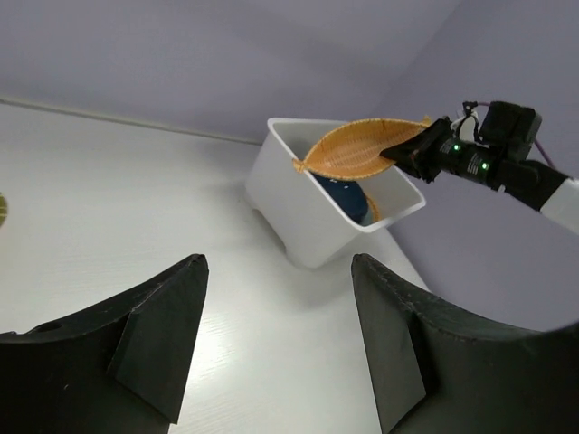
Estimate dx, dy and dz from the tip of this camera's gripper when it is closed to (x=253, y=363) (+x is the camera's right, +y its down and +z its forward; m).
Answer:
(-0.048, 0.183, 0.347)

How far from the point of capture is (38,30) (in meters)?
0.519

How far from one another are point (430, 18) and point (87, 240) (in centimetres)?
87.5

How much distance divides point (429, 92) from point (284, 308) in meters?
0.674

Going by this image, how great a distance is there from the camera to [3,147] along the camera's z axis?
0.499 m

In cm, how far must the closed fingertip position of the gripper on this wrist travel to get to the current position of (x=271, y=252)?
51.5

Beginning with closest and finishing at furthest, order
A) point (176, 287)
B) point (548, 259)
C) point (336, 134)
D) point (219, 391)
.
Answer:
point (176, 287) < point (219, 391) < point (336, 134) < point (548, 259)

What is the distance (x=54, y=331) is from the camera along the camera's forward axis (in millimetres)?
70

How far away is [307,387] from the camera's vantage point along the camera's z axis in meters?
0.519

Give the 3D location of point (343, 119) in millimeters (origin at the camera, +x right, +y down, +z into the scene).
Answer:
(146, -291, 1006)

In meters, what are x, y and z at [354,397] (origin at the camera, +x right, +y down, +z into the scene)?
(0.098, 0.275, 0.553)

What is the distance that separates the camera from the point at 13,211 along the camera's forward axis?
0.449 m

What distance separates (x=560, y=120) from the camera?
70.1 centimetres

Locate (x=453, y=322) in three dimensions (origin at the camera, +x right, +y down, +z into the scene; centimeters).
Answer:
(3.4, 2.1, 7.5)

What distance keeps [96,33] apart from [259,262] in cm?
45.5

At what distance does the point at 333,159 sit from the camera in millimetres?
628

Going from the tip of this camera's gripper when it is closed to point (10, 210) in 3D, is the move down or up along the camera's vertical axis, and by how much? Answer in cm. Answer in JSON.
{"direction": "up", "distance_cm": 3.1}

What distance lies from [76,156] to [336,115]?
0.655m

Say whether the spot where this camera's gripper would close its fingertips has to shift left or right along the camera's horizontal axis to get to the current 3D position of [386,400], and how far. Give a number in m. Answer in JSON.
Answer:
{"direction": "right", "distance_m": 0.033}

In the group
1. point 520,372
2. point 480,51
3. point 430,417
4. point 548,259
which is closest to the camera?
point 520,372

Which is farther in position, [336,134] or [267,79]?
[267,79]

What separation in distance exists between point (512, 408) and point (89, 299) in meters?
0.479

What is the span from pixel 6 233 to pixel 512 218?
896 millimetres

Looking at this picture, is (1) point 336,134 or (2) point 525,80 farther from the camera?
(2) point 525,80

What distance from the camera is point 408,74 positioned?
37.08 inches

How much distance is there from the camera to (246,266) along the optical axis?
0.606m

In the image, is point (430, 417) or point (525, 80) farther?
point (525, 80)
